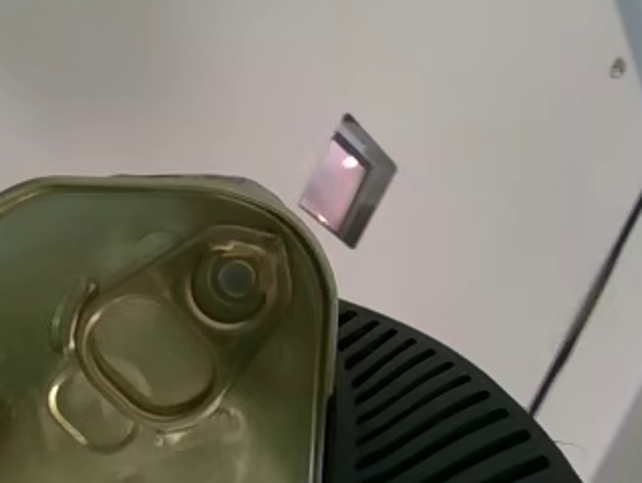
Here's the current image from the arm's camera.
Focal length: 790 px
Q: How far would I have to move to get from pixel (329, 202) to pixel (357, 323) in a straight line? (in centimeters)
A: 29 cm
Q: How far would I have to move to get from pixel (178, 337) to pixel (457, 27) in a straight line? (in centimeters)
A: 38 cm
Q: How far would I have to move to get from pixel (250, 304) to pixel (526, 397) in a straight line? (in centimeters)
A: 64 cm
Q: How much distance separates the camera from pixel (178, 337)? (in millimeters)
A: 106 mm
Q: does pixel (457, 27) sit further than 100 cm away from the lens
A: no
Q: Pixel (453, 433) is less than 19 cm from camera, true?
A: yes
